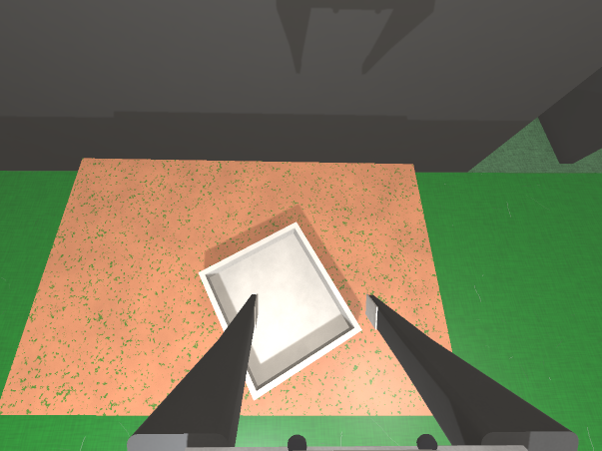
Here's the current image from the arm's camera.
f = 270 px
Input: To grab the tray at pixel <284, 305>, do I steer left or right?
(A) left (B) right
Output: A
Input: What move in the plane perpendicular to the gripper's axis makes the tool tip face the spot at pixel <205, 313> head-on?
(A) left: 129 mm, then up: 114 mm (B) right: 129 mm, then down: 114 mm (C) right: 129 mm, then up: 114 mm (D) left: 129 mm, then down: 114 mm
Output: D
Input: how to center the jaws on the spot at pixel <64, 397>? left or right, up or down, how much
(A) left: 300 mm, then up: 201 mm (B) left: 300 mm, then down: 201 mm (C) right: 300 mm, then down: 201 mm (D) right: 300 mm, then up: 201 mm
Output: B
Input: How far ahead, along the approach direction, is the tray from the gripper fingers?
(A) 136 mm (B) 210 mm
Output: B
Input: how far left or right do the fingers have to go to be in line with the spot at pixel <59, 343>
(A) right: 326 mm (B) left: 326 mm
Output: B
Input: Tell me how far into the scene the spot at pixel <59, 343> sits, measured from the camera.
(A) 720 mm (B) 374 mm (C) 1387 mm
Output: B
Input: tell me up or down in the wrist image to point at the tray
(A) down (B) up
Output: A
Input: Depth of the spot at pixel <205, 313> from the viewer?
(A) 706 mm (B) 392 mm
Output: B
